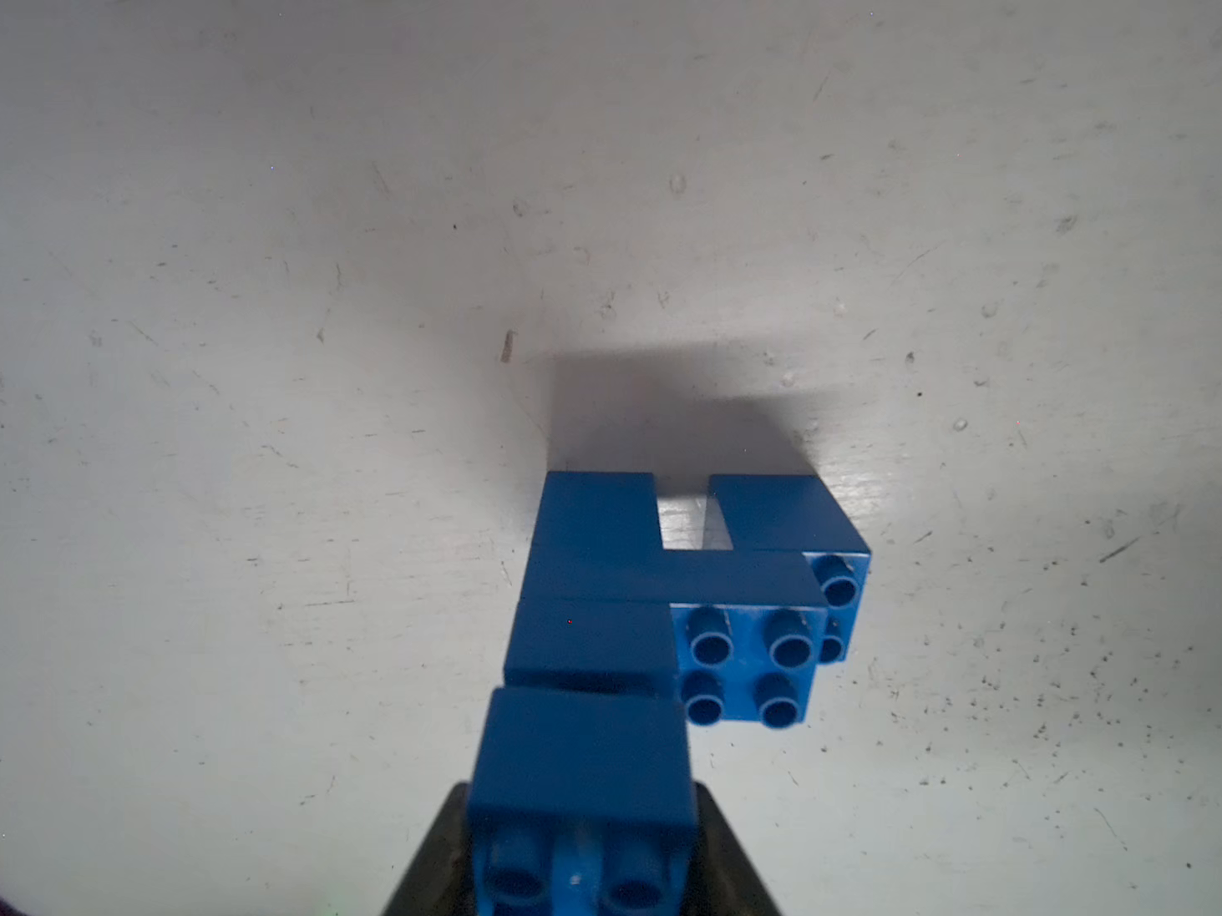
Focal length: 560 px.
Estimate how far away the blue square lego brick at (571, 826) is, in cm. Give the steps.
Real size: about 3.1 cm
Edge pixels: (469, 817), (695, 837)
Size in the image = sqrt((695 - 469)^2 + (837 - 817)^2) = 227 px
Depth = focal length * real size / size in the image = 560 * 3.1 / 227 = 7.6 cm
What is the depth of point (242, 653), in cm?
20.5
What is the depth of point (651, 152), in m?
0.130
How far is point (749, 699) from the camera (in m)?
0.123
